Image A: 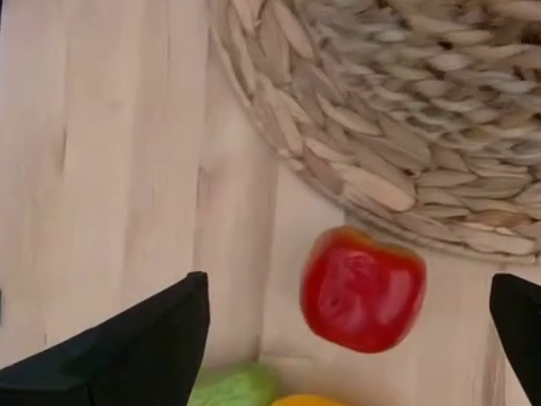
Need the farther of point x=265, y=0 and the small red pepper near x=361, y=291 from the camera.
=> point x=265, y=0
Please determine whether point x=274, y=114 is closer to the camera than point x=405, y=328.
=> nope
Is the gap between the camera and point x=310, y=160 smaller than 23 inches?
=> yep
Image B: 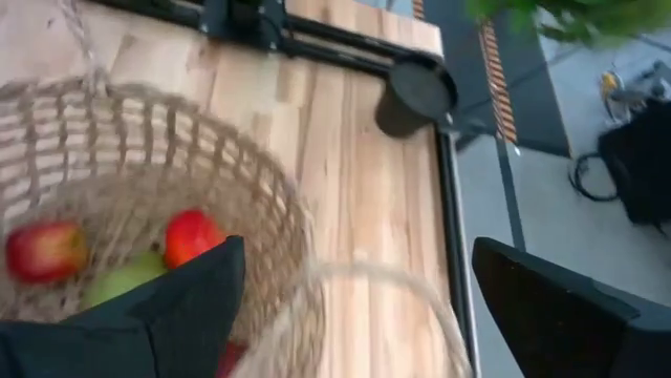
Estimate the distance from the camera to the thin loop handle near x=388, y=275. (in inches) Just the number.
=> 19.6
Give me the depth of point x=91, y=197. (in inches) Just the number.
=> 14.8
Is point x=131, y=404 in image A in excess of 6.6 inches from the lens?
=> nope
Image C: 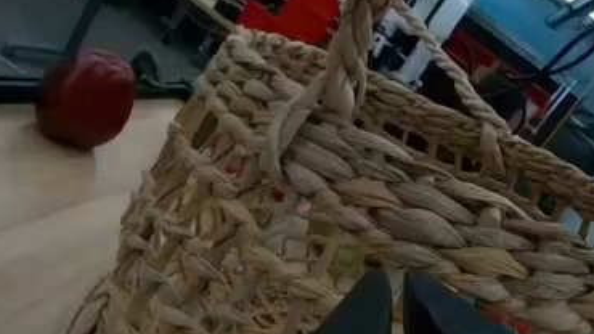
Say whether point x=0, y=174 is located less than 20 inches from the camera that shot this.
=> yep
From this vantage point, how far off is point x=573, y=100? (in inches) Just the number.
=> 163.1
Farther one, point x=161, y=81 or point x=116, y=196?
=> point x=161, y=81
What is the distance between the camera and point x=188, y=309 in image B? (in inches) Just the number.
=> 2.7
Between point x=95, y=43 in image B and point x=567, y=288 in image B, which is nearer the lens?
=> point x=567, y=288 in image B
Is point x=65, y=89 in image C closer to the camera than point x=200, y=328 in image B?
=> nope
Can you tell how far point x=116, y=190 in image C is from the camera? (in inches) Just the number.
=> 17.8
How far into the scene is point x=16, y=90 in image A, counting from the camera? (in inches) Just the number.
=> 11.9
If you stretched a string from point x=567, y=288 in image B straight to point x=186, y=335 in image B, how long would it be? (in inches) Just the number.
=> 3.1
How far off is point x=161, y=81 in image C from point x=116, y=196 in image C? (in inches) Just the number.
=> 13.9
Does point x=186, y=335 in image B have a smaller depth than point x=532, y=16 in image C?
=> yep
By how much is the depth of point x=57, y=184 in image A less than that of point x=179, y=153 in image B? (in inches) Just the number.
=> 3.3
